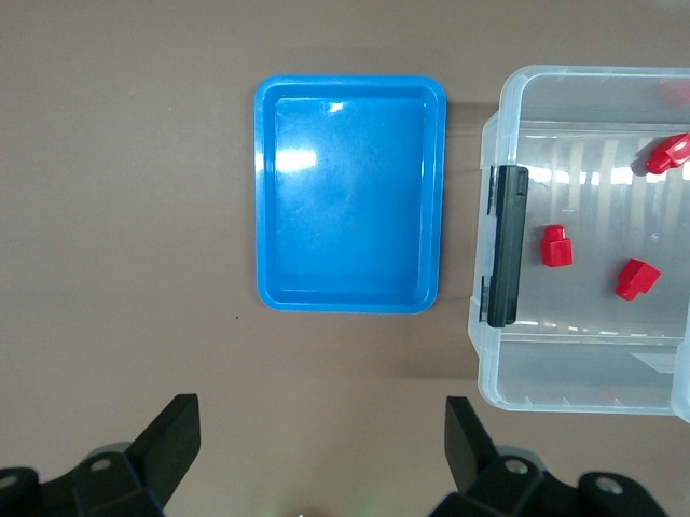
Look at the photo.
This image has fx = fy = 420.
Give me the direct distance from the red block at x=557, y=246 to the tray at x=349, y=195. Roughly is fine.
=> 306 mm
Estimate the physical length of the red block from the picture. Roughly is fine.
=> 60 mm
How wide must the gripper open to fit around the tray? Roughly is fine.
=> 269 mm
